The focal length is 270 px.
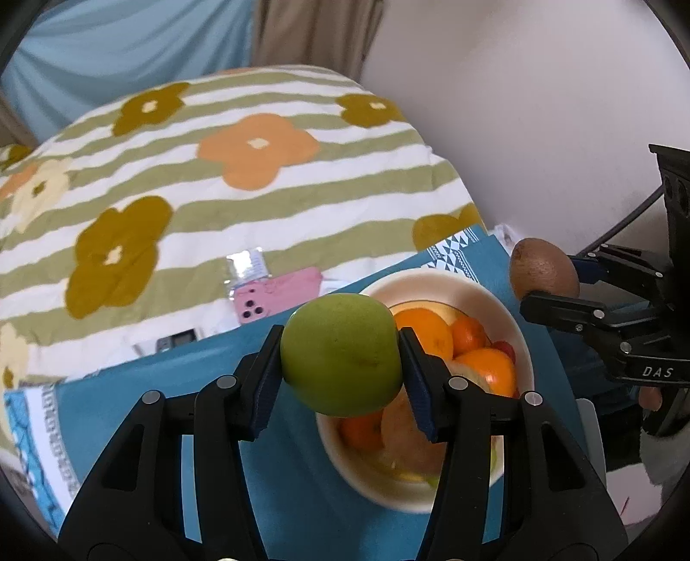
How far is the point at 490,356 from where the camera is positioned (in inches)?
6.38

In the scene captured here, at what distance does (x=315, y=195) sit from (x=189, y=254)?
27.5 cm

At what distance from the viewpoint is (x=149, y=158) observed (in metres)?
0.48

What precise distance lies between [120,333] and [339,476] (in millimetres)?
385

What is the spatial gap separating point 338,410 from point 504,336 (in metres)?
0.20

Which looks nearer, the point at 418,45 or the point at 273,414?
the point at 273,414

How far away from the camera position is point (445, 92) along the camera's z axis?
0.73 meters

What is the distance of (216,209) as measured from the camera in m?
0.46

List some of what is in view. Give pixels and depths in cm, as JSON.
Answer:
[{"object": "green apple", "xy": [340, 353], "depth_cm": 8.6}]

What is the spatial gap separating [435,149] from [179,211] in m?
0.86

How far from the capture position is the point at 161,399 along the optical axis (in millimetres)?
61

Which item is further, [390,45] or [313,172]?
[390,45]

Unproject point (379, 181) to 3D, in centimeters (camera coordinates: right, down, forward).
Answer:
(8.1, -18.7, 57.5)

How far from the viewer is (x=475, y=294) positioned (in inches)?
8.76

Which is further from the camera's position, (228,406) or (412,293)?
(412,293)

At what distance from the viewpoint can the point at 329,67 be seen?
3.420 ft

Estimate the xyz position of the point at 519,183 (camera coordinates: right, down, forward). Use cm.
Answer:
(52.0, -23.8, 63.7)

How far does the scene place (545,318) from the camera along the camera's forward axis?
11.0 centimetres
